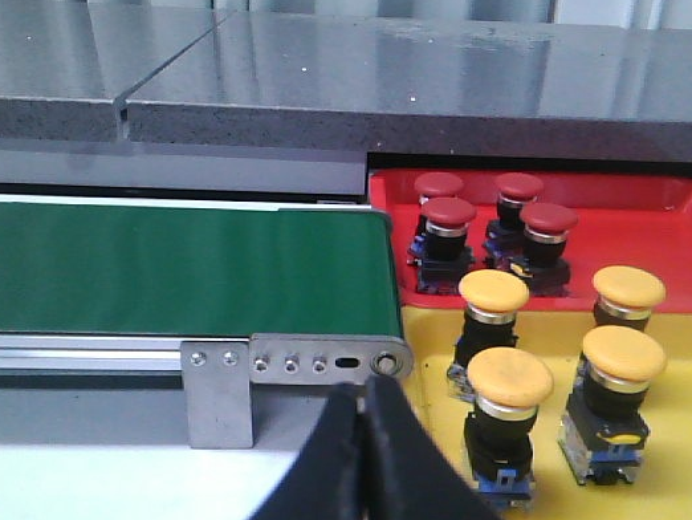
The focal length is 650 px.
Distance from point [479, 299] to the red tray at [631, 196] in centimeters? 35.7
does the yellow tray at [684, 482] exceed 70 centimeters in distance from the camera No
How far off is the red tray at [631, 196] from whoever took this picture in centimeters? 63.0
